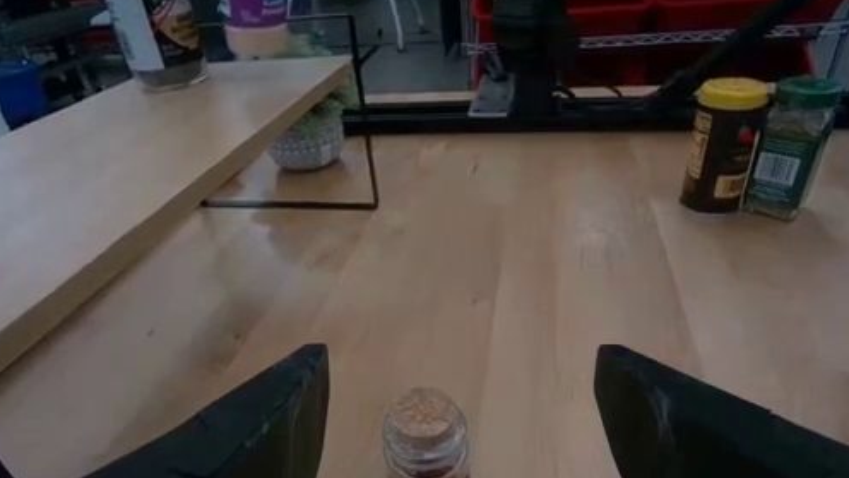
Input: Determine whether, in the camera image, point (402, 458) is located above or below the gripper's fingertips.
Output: Below.
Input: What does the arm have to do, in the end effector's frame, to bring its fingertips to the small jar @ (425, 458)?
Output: Left 0.6 cm, then down 10.2 cm, then forward 10.3 cm.
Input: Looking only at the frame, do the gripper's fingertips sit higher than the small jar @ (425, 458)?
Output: Yes.
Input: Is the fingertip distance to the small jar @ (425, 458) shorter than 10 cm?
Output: No.
